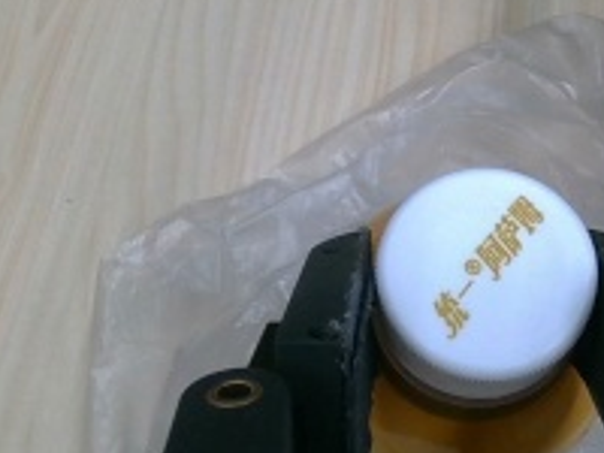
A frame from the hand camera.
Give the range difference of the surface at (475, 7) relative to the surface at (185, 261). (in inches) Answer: 2.4
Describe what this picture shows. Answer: Seen from above, a bottle with a white cap sits between black gripper fingers, with a clear plastic bag lying on a light wood-grain surface.
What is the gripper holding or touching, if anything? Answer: It appears to be gripping a bottle with a white cap.
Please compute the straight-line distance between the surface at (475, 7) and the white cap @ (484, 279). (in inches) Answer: 10.0
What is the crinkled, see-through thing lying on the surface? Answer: It is a clear plastic bag or sheet.
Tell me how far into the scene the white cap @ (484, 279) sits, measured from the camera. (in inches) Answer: 2.7
